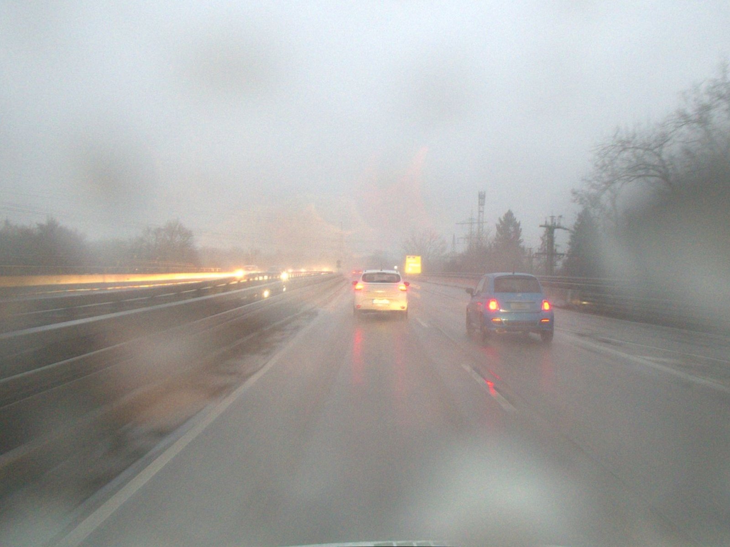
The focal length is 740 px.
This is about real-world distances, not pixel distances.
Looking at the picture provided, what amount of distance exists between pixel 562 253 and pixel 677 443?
891cm

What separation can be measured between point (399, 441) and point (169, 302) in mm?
10772

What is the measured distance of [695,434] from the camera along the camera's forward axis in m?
6.99

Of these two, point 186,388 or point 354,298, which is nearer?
point 186,388

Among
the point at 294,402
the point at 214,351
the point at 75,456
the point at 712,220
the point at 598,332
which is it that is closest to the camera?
the point at 75,456

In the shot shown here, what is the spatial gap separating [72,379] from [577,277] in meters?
11.0

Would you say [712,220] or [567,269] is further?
[712,220]

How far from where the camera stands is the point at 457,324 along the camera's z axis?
15450 mm

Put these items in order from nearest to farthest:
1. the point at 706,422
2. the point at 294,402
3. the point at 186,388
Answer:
the point at 706,422
the point at 294,402
the point at 186,388

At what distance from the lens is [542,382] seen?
49.6ft

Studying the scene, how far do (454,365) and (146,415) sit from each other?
861 centimetres

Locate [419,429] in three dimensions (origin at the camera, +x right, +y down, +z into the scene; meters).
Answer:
(0.52, 1.43, 7.04)

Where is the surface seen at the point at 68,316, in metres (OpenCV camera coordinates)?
(-4.13, 0.57, 10.44)

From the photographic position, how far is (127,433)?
7030 mm

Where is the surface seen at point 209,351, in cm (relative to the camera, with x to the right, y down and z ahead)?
(-253, 122, 1211)

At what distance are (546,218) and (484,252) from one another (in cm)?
147

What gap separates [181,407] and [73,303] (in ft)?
10.1

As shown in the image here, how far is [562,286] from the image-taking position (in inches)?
603

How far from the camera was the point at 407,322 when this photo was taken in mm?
21981

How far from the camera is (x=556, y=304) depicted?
15.3 m

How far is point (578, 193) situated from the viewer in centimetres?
1522

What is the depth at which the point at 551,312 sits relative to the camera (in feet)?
50.1

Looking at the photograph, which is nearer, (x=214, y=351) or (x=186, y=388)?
(x=186, y=388)
